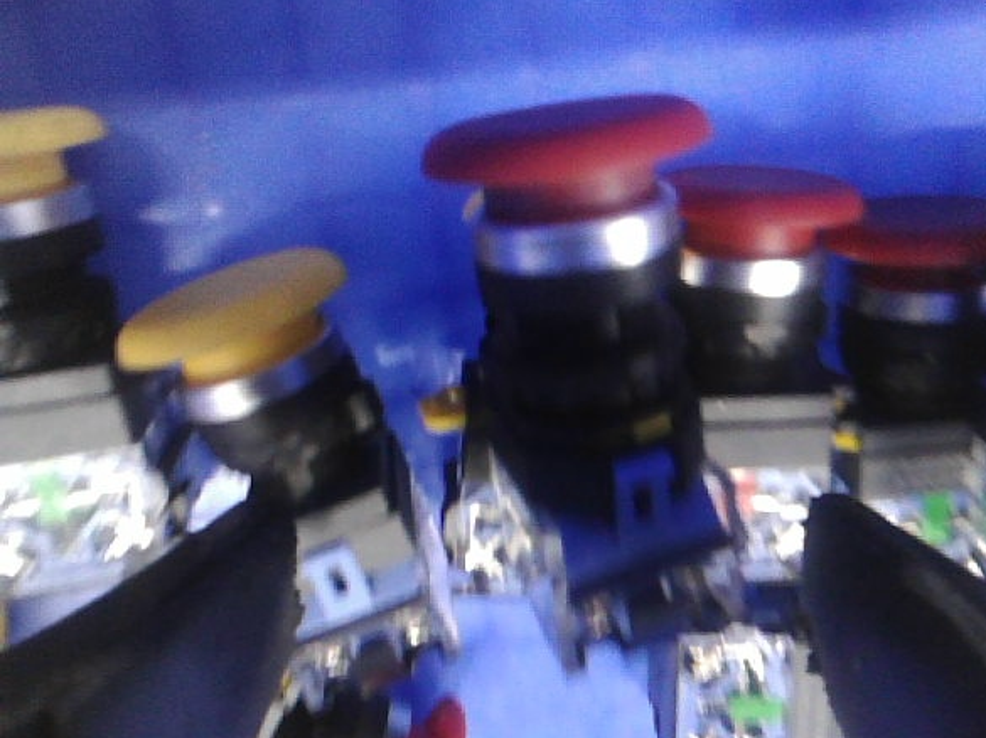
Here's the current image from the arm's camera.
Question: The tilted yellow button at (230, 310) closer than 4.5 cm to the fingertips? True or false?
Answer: false

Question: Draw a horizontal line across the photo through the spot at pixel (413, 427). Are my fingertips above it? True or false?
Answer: False.

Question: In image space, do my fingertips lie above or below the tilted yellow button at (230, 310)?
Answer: Below.

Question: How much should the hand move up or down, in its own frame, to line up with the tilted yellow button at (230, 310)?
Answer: 0.036 m up.

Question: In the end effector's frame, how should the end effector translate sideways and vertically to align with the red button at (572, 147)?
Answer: 0.005 m right, 0.061 m up.

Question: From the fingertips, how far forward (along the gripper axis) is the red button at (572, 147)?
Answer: 0.015 m forward.

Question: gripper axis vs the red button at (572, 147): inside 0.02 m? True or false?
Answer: false

